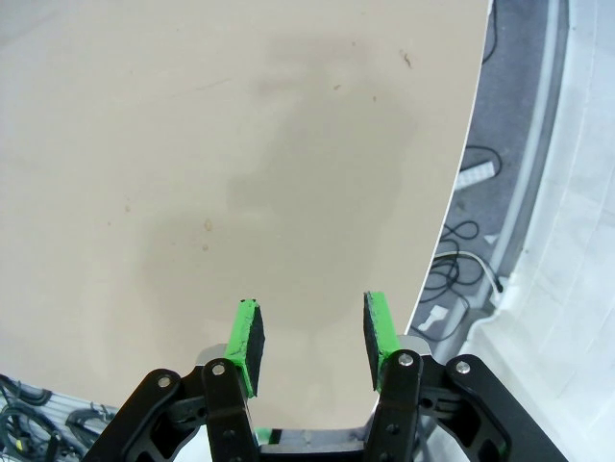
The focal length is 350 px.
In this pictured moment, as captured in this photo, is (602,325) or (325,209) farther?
(602,325)

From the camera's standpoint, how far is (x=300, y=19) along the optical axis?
0.242 m

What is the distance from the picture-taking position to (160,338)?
1.145 feet

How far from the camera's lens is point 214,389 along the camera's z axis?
9.3cm

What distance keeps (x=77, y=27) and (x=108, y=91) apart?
2.87 inches

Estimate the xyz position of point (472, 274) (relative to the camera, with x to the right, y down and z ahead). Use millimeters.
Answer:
(722, 164, 1410)

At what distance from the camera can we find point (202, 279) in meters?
0.326

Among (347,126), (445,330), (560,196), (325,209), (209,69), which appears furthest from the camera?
(445,330)

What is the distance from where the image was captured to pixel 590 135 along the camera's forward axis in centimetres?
94.2

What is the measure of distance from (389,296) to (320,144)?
177mm

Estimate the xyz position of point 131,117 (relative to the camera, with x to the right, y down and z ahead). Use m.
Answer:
(-0.150, -0.101, 0.257)

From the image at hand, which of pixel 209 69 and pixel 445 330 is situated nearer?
pixel 209 69

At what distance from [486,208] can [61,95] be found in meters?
1.418

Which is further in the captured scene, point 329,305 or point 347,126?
point 329,305

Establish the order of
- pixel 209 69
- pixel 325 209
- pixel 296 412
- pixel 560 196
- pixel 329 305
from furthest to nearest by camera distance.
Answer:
1. pixel 560 196
2. pixel 296 412
3. pixel 329 305
4. pixel 325 209
5. pixel 209 69

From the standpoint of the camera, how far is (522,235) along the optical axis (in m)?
1.319

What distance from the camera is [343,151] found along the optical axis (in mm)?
292

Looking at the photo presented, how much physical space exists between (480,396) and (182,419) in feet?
0.304

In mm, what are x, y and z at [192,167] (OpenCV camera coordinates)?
(-98, -59, 282)

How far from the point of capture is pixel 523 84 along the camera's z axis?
1.097 meters

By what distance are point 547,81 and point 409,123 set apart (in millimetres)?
1320

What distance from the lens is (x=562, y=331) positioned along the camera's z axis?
0.996m

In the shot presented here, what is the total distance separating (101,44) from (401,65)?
0.850 feet
